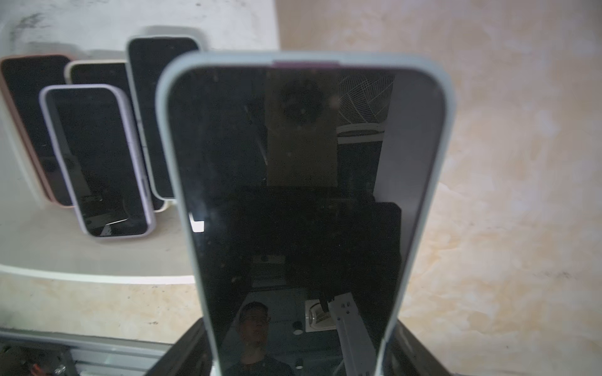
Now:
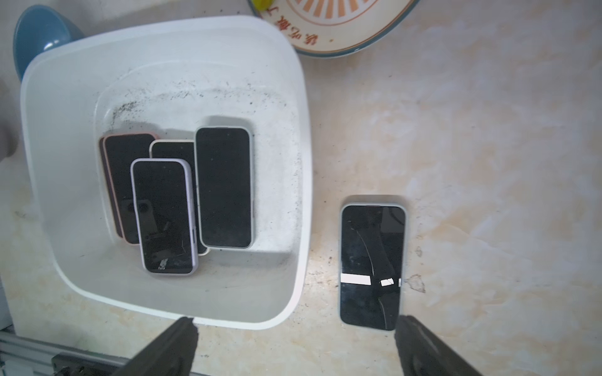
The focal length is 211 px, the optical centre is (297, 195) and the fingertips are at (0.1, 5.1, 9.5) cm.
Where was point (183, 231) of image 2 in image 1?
[127, 185]
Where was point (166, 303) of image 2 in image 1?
[120, 268]
